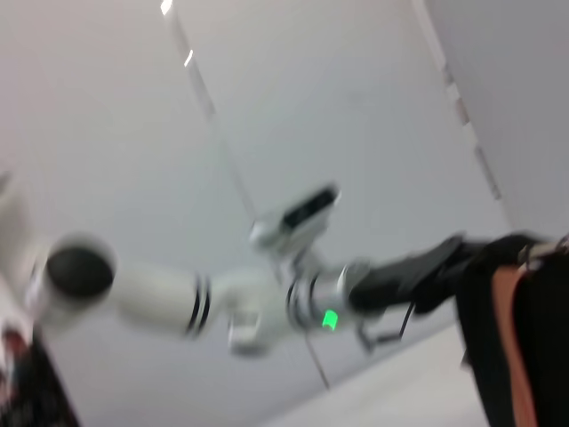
Find the depth of the green light at pixel (331, 319). In cm, please. Use a full sentence.
The estimated depth of the green light at pixel (331, 319) from the camera is 49.1 centimeters.

What distance is there between the spot at pixel (124, 373) and the green light at pixel (331, 319), in cm? Use a full sentence.
The distance separating the spot at pixel (124, 373) and the green light at pixel (331, 319) is roughly 52.3 centimeters.

Is the spot at pixel (39, 193) nearer than 50 centimeters to the camera or not?
Nope.

How far off is the spot at pixel (395, 146) from whoever took this picture, in cm? Use a full sentence.
The depth of the spot at pixel (395, 146) is 93.6 centimeters.

please estimate depth for the spot at pixel (452, 164)
In cm, please. Use a full sentence.
From the look of it, the spot at pixel (452, 164) is 94.8 centimeters from the camera.

distance from camera to the spot at pixel (352, 257), in cm? Use a full sentence.
The depth of the spot at pixel (352, 257) is 92.0 centimeters.

The spot at pixel (318, 365) — depth, in cm? Use a full sentence.
From the lens, the spot at pixel (318, 365) is about 90.8 centimeters away.

